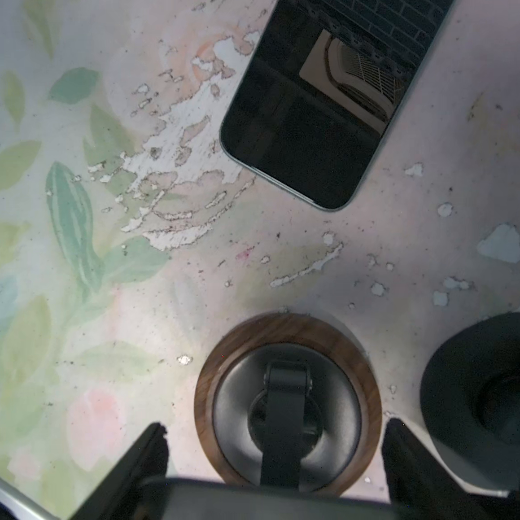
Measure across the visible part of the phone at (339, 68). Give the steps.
Actual span ≈ 7.1 cm
Edges: (264, 30), (402, 100)
Span in the image = √((402 − 264)² + (100 − 30)²) = 155 px
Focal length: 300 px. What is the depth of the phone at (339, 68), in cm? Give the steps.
Depth = focal length × actual span ÷ span in the image = 300 × 7.1 ÷ 155 = 13.7 cm
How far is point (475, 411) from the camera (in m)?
0.153
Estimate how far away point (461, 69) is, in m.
0.143
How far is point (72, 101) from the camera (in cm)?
15.5
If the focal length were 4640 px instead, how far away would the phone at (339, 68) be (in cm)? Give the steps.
Depth = focal length × actual span ÷ span in the image = 4640 × 7.1 ÷ 155 = 212.5 cm
